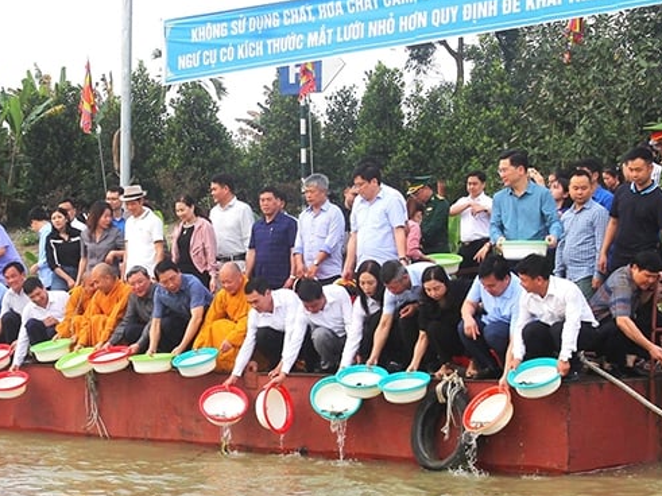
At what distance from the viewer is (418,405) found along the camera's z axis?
30.1 ft

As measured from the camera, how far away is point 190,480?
9201 mm

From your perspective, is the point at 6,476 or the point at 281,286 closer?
the point at 6,476

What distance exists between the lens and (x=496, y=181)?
2422 centimetres

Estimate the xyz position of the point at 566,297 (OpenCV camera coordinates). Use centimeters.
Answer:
(147, 31, 851)

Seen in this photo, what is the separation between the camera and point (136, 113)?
1165 inches

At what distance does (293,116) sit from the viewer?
29609 millimetres

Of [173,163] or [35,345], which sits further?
[173,163]

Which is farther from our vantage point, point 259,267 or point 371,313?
point 259,267

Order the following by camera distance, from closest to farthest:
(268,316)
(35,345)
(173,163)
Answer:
(268,316), (35,345), (173,163)

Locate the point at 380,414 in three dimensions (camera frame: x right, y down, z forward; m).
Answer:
(0.35, 1.15, 9.47)

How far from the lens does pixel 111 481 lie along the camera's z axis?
9250 millimetres

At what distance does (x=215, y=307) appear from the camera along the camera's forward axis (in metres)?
10.5

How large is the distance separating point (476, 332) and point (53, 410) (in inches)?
182

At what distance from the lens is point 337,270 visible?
1091cm

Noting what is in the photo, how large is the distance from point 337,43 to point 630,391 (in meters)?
4.91

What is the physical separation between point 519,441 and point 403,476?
817 mm

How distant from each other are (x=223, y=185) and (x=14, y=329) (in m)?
2.41

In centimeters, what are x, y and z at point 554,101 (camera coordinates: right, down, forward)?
(333, -218, 2025)

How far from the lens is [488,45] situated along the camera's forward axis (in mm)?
30417

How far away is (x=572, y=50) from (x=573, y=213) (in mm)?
11043

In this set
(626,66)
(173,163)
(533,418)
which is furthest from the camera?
(173,163)

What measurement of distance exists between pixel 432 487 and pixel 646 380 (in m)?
1.66
